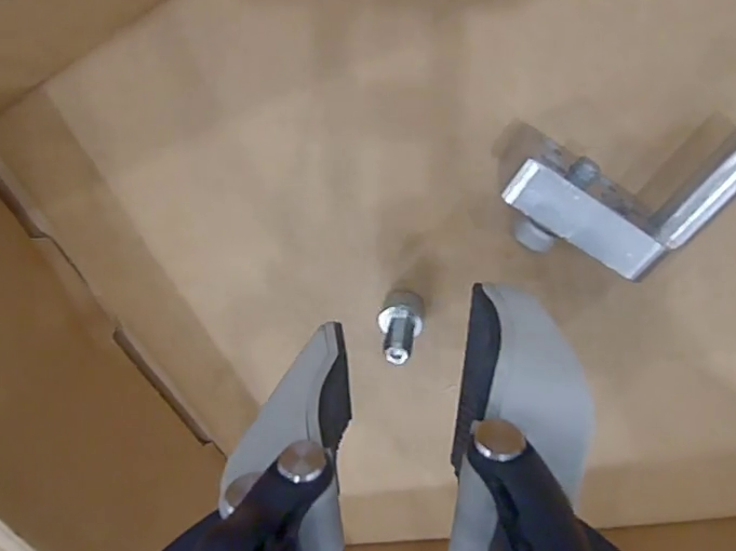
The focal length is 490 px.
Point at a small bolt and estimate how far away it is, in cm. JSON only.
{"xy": [403, 312], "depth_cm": 13.8}
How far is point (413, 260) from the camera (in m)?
0.137
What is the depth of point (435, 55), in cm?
11.0
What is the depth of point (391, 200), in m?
0.130
